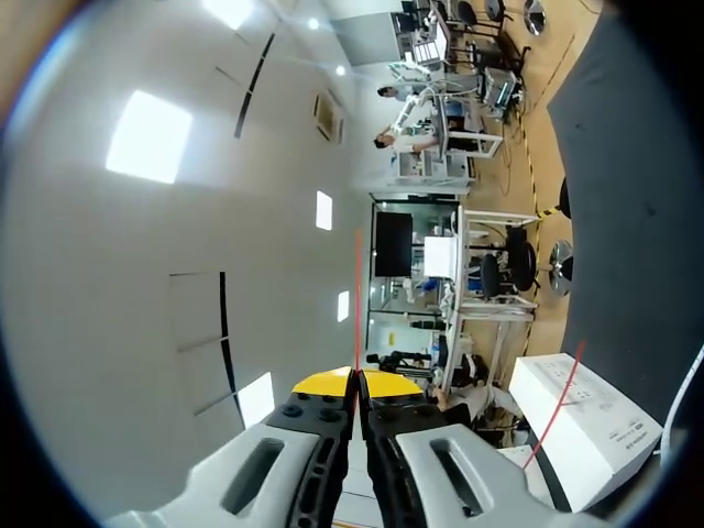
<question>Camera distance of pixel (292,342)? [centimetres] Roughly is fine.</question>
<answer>299</answer>
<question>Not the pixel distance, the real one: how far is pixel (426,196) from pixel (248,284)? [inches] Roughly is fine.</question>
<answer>198</answer>
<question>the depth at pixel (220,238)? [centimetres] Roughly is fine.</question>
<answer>173</answer>
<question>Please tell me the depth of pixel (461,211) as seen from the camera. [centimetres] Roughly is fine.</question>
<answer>160</answer>
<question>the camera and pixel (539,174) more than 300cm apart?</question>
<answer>no</answer>
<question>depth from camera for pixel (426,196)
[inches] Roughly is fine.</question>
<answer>224</answer>
